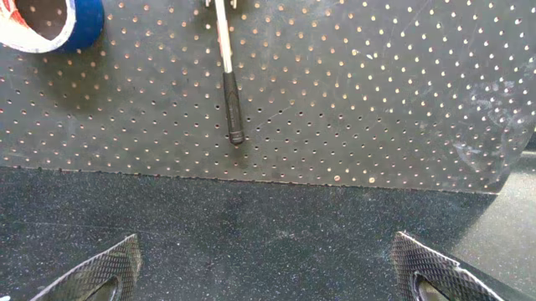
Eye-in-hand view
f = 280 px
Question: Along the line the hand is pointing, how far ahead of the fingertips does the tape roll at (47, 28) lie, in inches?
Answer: 9.6in

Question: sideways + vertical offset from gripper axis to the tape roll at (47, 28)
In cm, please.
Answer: left: 24.0cm, up: 5.3cm

